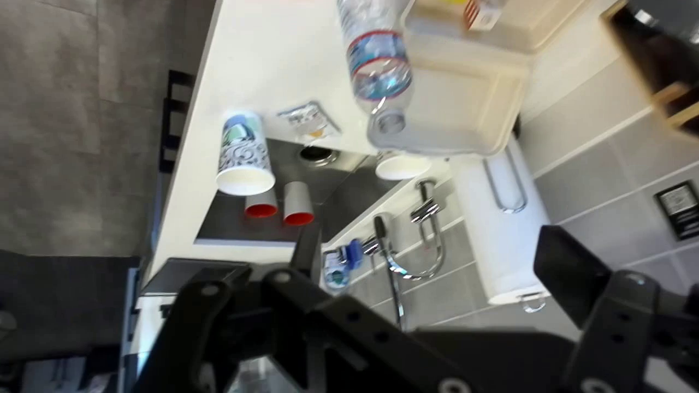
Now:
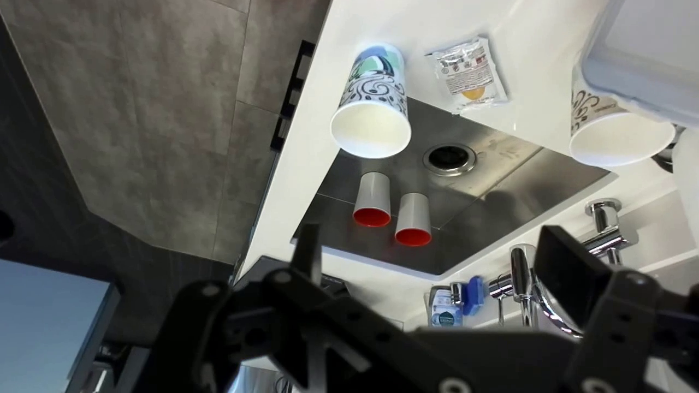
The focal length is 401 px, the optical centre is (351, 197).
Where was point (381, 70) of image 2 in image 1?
[245, 136]
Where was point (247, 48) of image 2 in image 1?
[102, 49]
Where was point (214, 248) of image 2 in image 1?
[104, 245]
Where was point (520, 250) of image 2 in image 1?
[380, 217]
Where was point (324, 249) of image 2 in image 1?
[225, 242]
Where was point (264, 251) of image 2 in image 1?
[171, 253]
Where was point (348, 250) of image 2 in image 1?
[246, 238]
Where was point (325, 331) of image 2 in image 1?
on the gripper
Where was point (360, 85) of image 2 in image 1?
[231, 152]
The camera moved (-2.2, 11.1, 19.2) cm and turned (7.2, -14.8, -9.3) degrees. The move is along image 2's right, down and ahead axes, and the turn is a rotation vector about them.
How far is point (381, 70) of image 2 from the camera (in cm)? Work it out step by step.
Same point in image 1: (245, 136)
Lens distortion: small
Without the rotation = (245, 136) rotated by (-7.2, 14.8, 9.3) degrees = (358, 181)
Parallax in y = 181 - 70 = 111 px
Pixels from centre = 181 - 197 = -16 px
Depth = (focal length * move down - pixels from centre * move ahead) / parallax = (401 * 11.1 - (-16) * 19.2) / 111 = (4451.1 - (-307.2)) / 111 = 4758.3 / 111 = 42.9 cm
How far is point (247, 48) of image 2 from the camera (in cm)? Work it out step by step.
Same point in image 1: (102, 49)
Lens distortion: small
Without the rotation = (102, 49) rotated by (-7.2, 14.8, 9.3) degrees = (253, 91)
Parallax in y = 91 - 48 = 43 px
Pixels from centre = 91 - 197 = -106 px
Depth = (focal length * move down - pixels from centre * move ahead) / parallax = (401 * 11.1 - (-106) * 19.2) / 43 = (4451.1 - (-2035.2)) / 43 = 6486.3 / 43 = 150.8 cm
